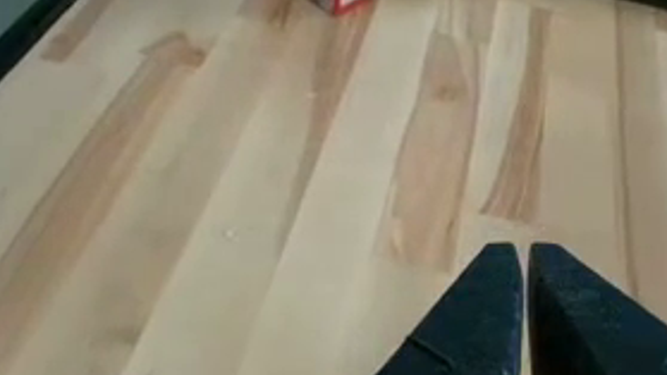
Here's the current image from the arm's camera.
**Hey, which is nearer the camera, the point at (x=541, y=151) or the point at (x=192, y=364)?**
the point at (x=192, y=364)

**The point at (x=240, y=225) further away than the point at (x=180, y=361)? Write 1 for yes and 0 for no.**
1

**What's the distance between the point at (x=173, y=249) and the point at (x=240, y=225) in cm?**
3.6 cm

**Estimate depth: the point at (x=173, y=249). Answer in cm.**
40.5 cm

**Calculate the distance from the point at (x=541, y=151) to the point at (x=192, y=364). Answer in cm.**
24.8 cm

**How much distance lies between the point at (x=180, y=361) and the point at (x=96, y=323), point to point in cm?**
4.3 cm

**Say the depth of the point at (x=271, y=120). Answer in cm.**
47.8 cm

